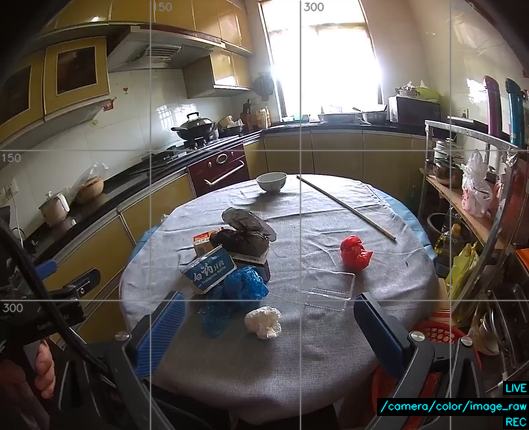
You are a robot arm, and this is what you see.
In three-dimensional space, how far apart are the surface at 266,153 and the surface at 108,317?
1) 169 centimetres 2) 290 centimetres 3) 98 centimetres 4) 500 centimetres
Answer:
1)
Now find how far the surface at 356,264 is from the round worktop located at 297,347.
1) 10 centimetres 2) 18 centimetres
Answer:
2)
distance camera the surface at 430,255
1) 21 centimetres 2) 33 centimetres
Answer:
2)
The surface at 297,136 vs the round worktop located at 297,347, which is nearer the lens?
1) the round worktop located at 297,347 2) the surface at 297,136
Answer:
1)
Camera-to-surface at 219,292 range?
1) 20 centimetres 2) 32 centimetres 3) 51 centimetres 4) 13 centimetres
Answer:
2)
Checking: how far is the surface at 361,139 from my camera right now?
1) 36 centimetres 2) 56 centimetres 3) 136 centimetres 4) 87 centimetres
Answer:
3)
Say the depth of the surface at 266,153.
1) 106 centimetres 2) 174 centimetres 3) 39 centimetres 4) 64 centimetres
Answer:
2)
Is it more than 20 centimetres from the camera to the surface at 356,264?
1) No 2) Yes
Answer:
2)
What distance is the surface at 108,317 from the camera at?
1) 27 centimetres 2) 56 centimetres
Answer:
2)
